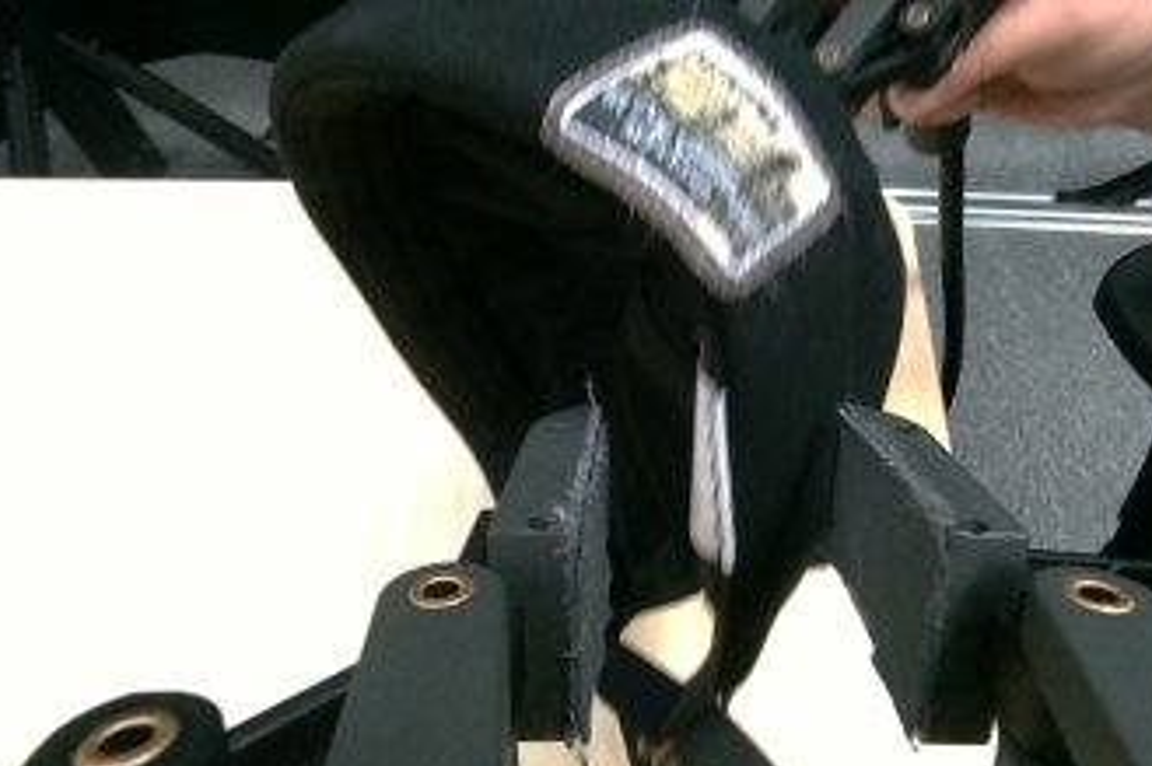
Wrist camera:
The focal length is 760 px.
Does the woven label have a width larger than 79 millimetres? no
